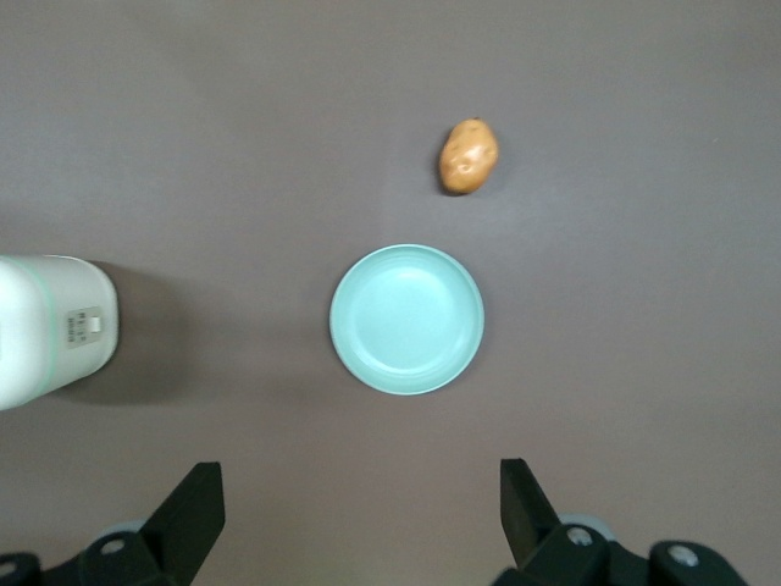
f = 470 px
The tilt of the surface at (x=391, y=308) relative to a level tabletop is 1 deg.
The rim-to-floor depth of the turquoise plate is 1.6 centimetres.
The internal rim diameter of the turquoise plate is 18.6 centimetres.
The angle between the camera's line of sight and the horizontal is 85 deg.
